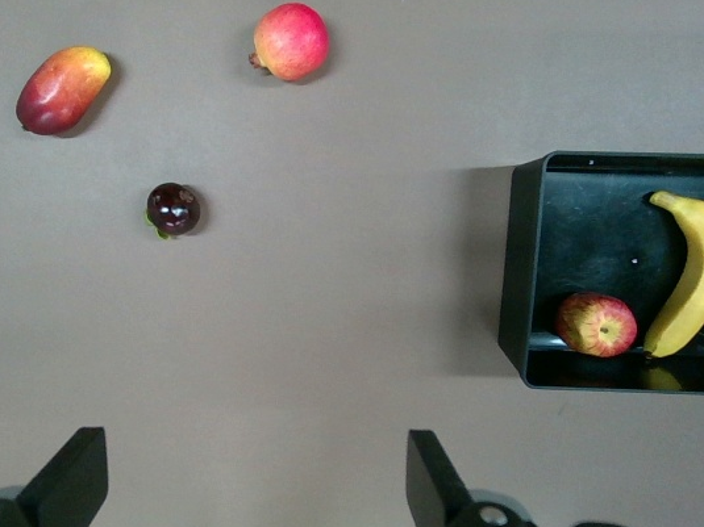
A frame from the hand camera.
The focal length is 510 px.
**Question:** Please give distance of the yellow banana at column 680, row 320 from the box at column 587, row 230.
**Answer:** ~138 mm

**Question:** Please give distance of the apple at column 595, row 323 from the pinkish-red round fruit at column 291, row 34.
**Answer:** ~442 mm

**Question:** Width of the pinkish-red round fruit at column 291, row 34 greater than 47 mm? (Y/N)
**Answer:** Y

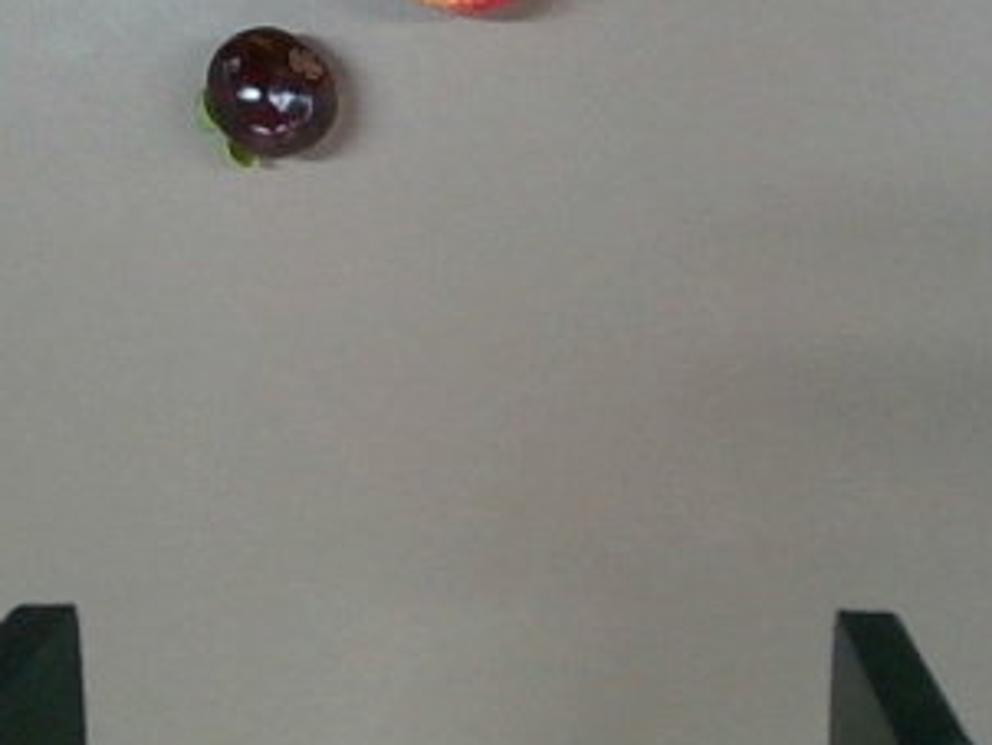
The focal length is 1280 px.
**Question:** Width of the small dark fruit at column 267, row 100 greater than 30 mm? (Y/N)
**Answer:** Y

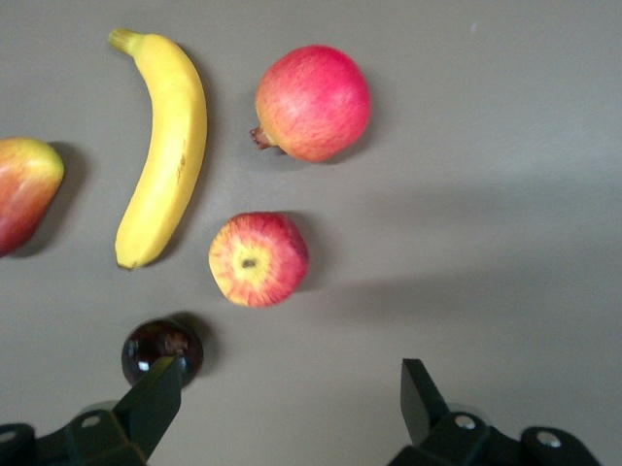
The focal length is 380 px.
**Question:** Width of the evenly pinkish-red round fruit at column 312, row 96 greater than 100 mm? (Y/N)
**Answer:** N

